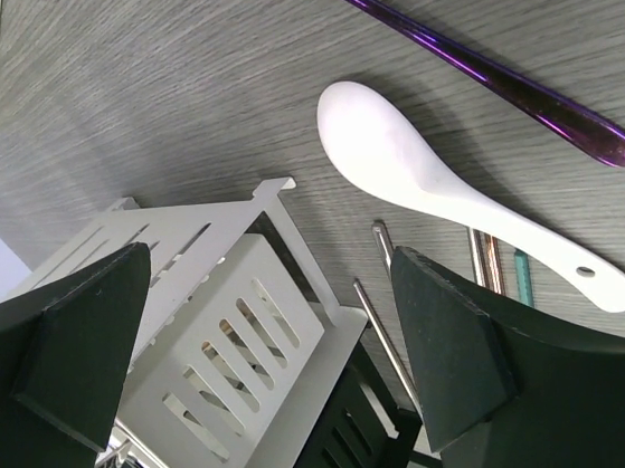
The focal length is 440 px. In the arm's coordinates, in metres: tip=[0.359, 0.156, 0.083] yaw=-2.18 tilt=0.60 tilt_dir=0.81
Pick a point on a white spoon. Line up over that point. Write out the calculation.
White spoon: at (376, 149)
Spot straight below the gripper: (339, 171)
Offset right in the picture ≈ 0.013 m
Offset up in the picture ≈ 0.018 m
Picture right, in the arm's axes = (cos(yaw), sin(yaw)) = (cos(-2.18), sin(-2.18)) = (-0.572, -0.820)
Picture up, in the arm's axes = (-sin(yaw), cos(yaw)) = (0.820, -0.572)
Move = offset right · picture right + offset up · picture up = 0.013 · (-0.572, -0.820) + 0.018 · (0.820, -0.572) = (0.007, -0.021) m
Target = tip + move = (0.359, 0.156) + (0.007, -0.021) = (0.366, 0.135) m
Length of the move = √(0.007² + (-0.021)²) = 0.022 m
Lined up before the move (within 0.02 m)? 0.022 ≥ 0.02, so no
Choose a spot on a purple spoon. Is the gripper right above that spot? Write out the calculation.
Purple spoon: at (584, 127)
Spot straight below the gripper: (339, 171)
Offset right in the picture ≈ 0.070 m
Offset up in the picture ≈ 0.041 m
Picture right, in the arm's axes = (cos(yaw), sin(yaw)) = (cos(-2.18), sin(-2.18)) = (-0.572, -0.820)
Picture up, in the arm's axes = (-sin(yaw), cos(yaw)) = (0.820, -0.572)
Move = offset right · picture right + offset up · picture up = 0.070 · (-0.572, -0.820) + 0.041 · (0.820, -0.572) = (-0.006, -0.081) m
Target = tip + move = (0.359, 0.156) + (-0.006, -0.081) = (0.353, 0.075) m
Length of the move = √((-0.006)² + (-0.081)²) = 0.081 m
Lined up (within 0.02 m)? 0.081 ≥ 0.02, so no
